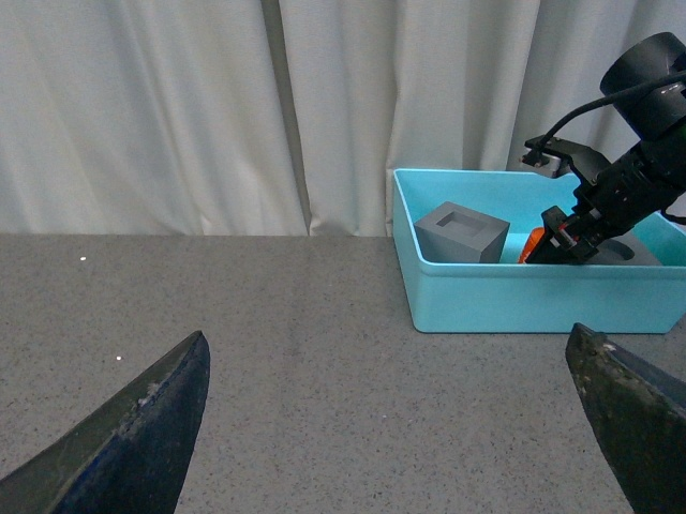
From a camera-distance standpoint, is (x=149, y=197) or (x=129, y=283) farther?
(x=149, y=197)

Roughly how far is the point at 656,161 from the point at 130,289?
0.562 meters

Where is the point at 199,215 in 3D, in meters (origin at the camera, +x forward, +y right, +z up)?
(0.646, -0.215, 0.072)

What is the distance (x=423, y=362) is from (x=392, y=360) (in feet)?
0.106

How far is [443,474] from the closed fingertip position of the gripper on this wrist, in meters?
0.296

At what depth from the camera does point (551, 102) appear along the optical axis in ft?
1.878

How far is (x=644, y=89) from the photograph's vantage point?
1.015ft

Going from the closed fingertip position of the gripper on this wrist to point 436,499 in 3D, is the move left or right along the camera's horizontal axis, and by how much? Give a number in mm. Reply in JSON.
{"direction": "right", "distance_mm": 63}

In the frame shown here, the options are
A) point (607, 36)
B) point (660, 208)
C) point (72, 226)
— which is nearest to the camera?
point (660, 208)

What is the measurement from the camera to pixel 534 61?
0.548 meters

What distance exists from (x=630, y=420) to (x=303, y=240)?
22.96 inches

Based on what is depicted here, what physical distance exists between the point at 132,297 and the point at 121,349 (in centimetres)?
9.2

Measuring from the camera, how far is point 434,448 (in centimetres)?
36.5

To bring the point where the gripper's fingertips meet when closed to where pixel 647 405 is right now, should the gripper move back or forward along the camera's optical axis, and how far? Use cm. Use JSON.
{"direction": "back", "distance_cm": 2.6}

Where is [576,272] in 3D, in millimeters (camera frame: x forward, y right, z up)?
(425, 234, -9)

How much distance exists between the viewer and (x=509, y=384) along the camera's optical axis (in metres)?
0.425

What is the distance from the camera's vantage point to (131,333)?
472mm

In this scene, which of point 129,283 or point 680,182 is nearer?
point 680,182

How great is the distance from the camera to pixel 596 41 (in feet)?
1.719

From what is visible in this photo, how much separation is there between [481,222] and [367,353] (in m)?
0.221

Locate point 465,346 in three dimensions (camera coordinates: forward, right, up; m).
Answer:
(0.468, 0.135, -0.091)

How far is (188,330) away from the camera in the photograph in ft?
1.570

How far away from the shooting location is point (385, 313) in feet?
1.678

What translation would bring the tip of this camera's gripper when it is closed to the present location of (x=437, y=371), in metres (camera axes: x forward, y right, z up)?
(0.335, 0.088, -0.092)

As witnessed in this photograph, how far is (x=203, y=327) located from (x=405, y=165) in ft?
1.142

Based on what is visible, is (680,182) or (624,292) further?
(624,292)

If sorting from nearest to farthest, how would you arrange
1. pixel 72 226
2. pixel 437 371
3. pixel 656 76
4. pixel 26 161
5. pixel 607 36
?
pixel 656 76
pixel 437 371
pixel 607 36
pixel 26 161
pixel 72 226
